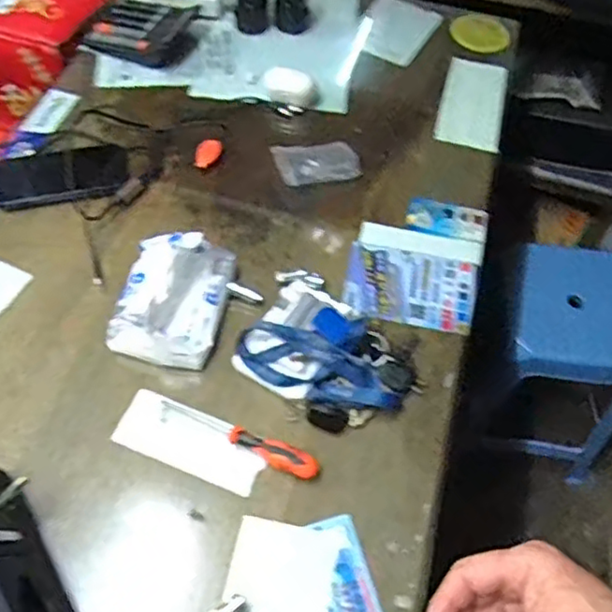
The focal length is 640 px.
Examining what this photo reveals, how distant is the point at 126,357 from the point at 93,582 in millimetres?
211

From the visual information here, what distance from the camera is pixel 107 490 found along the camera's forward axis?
0.570 meters

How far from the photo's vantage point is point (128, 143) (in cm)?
81.3

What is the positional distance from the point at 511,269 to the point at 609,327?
0.953 ft

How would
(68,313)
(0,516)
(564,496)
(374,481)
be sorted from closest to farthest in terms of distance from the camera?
(0,516) → (374,481) → (68,313) → (564,496)

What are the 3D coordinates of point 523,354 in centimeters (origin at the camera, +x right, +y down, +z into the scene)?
(37.6, 8.3, 111.3)

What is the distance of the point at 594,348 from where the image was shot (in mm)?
1121

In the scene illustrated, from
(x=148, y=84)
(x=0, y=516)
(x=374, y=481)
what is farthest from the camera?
(x=148, y=84)

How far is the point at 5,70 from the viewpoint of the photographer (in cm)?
96.7

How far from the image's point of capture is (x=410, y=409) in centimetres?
62.4

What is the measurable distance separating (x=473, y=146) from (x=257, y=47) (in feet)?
1.126

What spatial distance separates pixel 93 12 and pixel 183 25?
159mm

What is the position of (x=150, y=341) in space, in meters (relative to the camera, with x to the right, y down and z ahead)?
(-0.147, 0.033, 0.610)

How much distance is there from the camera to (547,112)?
1187mm

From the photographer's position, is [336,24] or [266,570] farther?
[336,24]

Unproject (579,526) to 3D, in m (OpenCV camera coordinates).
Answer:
(0.580, 0.467, 1.366)

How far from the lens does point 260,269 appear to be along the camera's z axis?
2.329 feet

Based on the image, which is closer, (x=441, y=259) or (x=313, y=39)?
(x=441, y=259)

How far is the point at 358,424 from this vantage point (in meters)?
0.614

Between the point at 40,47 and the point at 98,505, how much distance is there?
680 millimetres

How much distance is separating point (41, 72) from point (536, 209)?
3.185ft

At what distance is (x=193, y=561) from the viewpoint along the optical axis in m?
0.541

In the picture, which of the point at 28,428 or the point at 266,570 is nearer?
the point at 266,570
